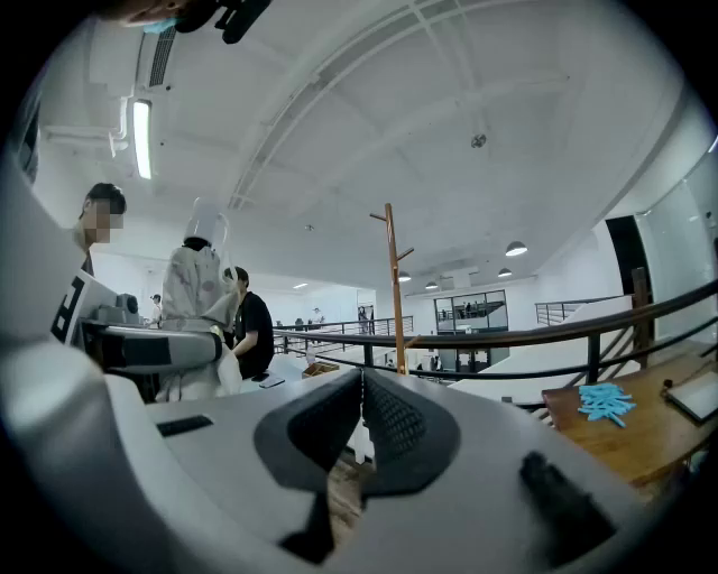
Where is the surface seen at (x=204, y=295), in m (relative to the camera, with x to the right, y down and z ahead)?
(-0.141, 0.009, 0.121)

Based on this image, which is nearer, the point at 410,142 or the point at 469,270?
the point at 410,142

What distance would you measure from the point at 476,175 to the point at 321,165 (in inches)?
118.33

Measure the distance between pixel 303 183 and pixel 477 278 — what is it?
695.3 centimetres

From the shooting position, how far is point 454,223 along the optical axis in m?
4.326

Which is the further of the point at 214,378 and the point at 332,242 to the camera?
the point at 332,242

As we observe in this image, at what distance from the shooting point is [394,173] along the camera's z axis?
285.9 cm

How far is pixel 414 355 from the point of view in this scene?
8323mm

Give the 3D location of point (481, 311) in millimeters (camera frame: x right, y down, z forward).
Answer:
(5002, 1067, 6112)

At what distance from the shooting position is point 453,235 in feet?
16.201

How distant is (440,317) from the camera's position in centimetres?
692.8

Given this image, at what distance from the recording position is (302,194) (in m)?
3.203

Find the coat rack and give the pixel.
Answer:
(397, 296)

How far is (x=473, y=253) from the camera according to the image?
588.0cm

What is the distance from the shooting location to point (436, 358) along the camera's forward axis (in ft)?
24.906

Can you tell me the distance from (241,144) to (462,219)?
201.80 inches

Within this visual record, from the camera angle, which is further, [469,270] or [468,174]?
[469,270]

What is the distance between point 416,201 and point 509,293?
5.451 metres
